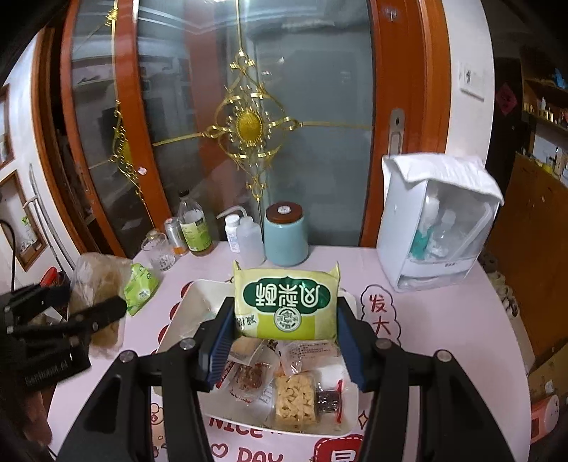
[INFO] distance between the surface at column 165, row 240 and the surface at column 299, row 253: 38.0 cm
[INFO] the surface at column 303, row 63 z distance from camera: 35.0 cm
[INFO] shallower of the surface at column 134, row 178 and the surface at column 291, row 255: the surface at column 291, row 255
